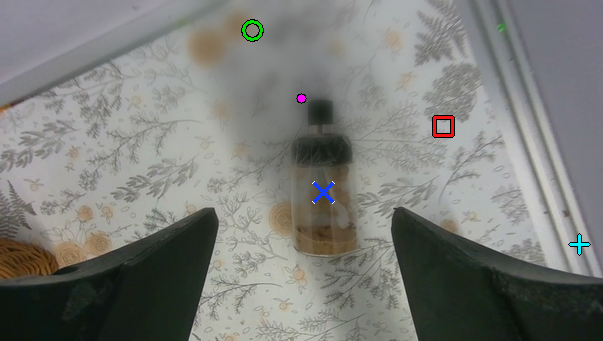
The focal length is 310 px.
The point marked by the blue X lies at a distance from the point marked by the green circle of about 187 mm.
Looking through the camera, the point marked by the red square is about 321 mm away.
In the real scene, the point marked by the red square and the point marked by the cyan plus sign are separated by 232 mm, point to point.
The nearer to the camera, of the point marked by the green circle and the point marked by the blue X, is the point marked by the blue X.
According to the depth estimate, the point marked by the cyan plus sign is 365 mm from the camera.
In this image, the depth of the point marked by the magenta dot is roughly 325 mm.
